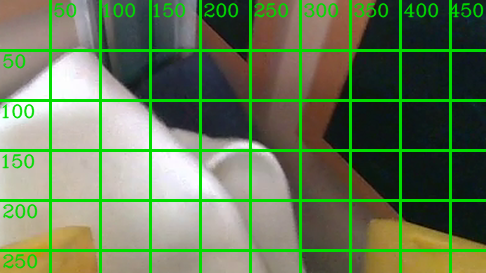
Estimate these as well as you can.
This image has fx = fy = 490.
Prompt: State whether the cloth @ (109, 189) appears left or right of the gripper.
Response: left

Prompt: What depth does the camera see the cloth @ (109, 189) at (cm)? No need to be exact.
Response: 13 centimetres

